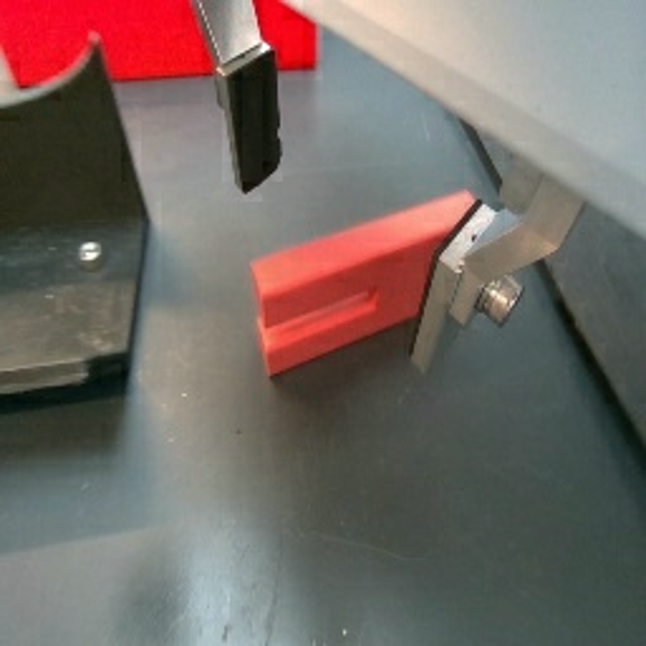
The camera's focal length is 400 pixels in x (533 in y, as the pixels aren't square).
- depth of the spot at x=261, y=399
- 0.168 metres
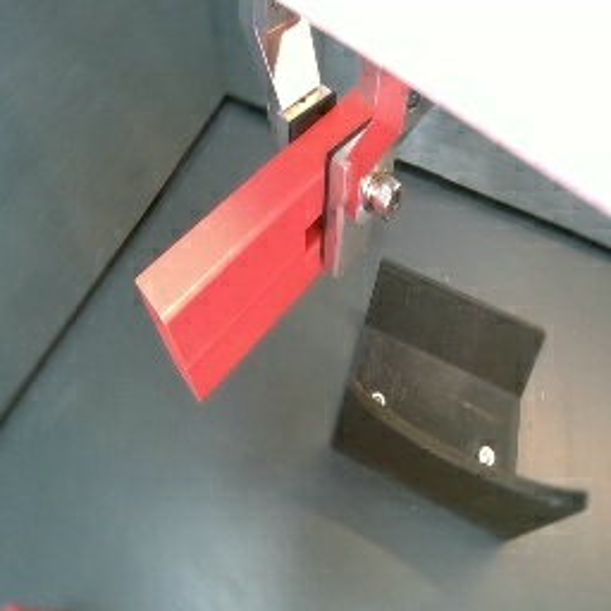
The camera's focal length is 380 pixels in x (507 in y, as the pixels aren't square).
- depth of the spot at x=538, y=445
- 0.262 metres
